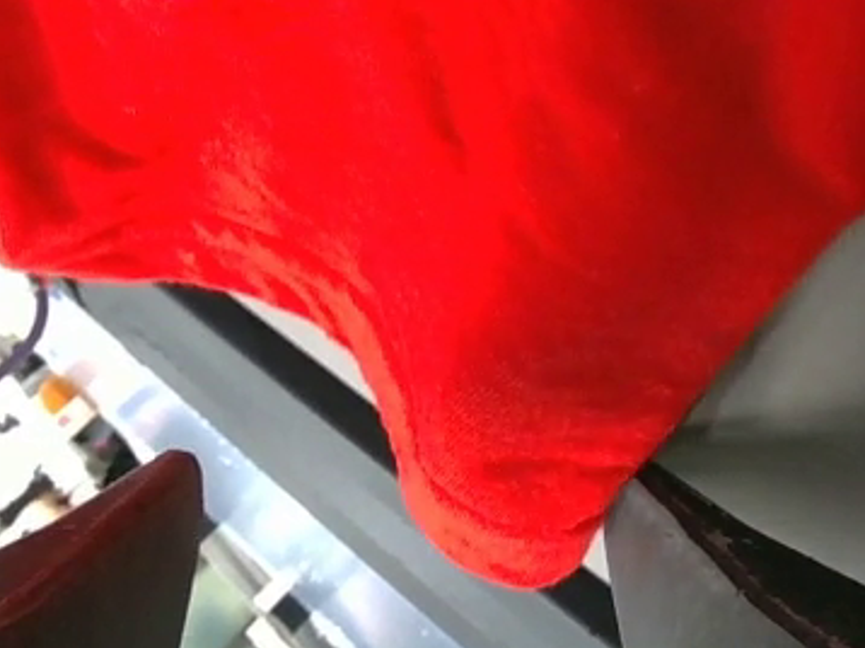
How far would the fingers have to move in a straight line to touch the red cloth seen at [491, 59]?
78 mm

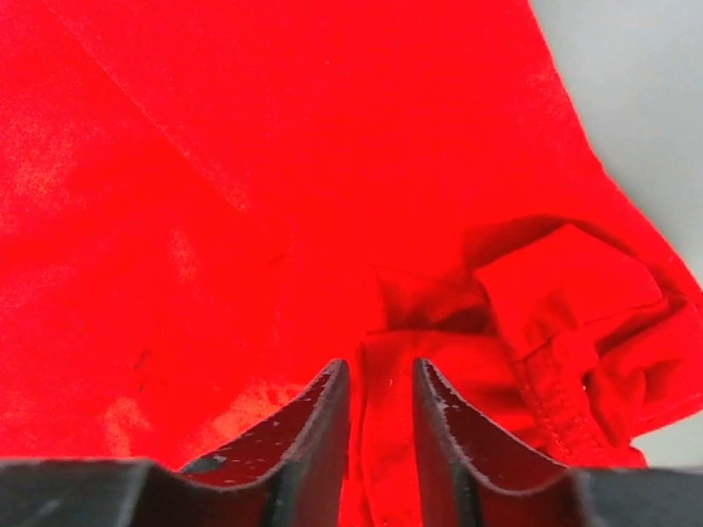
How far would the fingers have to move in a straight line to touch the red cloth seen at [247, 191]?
65 mm

